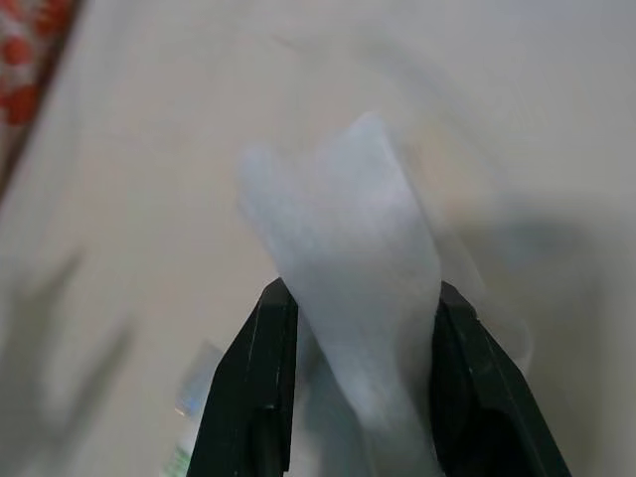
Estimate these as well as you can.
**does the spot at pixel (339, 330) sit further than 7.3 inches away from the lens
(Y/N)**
N

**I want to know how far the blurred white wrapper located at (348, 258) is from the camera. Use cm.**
8.5 centimeters

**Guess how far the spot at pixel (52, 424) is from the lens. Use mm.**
186 millimeters

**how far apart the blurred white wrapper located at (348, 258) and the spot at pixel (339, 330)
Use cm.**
1.5 centimeters

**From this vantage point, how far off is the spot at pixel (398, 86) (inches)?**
5.1 inches

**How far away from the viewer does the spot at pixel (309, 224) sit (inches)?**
3.5 inches

